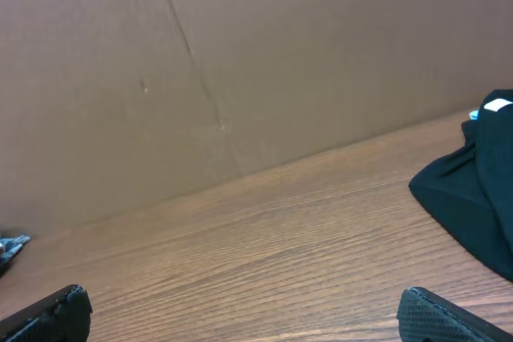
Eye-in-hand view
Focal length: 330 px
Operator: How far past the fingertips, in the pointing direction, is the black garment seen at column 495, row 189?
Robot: 0.230 m
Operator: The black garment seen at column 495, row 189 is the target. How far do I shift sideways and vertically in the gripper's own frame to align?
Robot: 0.254 m right, then 0.073 m down
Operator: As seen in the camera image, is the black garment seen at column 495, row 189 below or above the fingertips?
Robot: above
